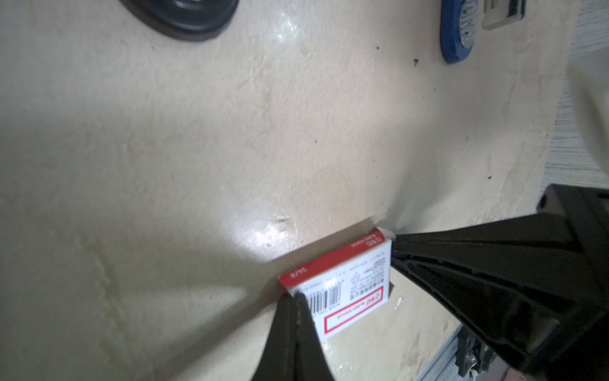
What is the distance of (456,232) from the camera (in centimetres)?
11.9

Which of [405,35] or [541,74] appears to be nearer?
[405,35]

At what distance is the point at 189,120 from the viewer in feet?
0.232

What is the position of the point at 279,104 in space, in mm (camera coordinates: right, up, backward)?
(-5, 30, -87)

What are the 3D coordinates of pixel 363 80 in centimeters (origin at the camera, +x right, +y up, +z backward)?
(3.8, 5.1, -11.1)

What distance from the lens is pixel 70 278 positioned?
0.200 feet

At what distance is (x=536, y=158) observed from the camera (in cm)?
37.2

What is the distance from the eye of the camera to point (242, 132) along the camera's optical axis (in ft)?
0.265

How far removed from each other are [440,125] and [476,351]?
1.063 feet

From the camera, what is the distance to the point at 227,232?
8.4 cm

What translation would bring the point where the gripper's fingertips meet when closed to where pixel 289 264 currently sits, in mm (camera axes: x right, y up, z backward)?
(-1, 14, -10)

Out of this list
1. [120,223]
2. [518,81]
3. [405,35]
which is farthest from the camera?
[518,81]

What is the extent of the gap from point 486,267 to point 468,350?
296 millimetres

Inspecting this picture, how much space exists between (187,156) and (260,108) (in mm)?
32

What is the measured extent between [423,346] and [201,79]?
291 mm

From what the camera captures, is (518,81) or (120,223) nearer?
(120,223)

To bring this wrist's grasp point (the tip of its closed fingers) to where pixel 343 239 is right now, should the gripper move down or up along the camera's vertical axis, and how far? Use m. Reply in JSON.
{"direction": "up", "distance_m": 0.021}

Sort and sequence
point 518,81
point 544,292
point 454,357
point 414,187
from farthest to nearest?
point 454,357, point 518,81, point 414,187, point 544,292

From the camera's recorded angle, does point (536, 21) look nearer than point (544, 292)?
No

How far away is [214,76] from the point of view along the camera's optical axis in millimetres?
73

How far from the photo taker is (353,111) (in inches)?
4.36

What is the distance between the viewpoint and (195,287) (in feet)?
0.265

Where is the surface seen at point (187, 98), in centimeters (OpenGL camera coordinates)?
(-3.4, 2.6, -6.9)

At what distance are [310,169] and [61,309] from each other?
94mm

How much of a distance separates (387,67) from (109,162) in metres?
0.133

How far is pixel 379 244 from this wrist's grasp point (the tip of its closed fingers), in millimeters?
59

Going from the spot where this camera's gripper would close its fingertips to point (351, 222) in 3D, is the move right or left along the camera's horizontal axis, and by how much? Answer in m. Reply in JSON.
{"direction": "right", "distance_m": 0.035}
